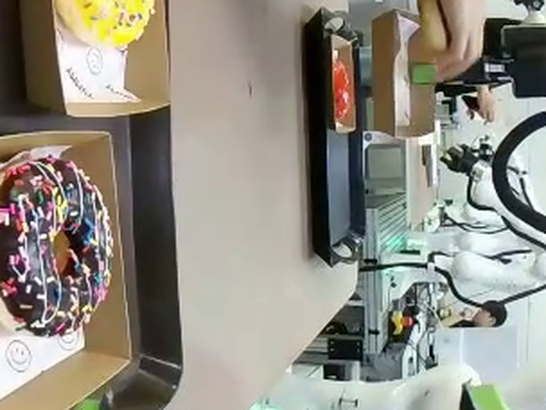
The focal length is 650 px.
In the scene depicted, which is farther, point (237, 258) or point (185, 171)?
point (237, 258)

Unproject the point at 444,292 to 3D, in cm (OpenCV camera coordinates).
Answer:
(87.0, 44.4, 320.6)

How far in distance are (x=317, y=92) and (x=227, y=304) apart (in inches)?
16.33

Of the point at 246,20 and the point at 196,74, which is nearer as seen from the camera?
the point at 196,74

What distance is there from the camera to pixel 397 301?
2793 mm

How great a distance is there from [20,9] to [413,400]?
1.002 metres

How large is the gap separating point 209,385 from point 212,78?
0.953 feet

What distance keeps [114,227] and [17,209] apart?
0.298ft

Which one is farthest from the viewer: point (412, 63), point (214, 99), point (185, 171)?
point (412, 63)

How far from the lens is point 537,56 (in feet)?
2.303

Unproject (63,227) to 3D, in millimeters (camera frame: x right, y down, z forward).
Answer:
(-112, 12, 336)

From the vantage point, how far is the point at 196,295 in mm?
572

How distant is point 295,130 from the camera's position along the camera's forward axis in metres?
0.873

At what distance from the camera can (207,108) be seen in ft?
1.964

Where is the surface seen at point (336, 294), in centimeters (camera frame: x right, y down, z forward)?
(10.7, 15.0, 108.4)

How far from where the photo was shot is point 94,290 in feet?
1.112

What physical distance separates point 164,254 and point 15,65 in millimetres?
185

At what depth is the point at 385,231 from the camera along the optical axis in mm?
2722

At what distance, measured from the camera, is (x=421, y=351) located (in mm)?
2984

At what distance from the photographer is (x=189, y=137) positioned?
0.565 meters

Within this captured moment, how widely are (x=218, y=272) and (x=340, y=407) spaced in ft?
1.997

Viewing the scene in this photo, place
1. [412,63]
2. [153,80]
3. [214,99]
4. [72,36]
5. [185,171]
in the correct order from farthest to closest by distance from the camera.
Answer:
[412,63] > [214,99] > [185,171] > [153,80] > [72,36]
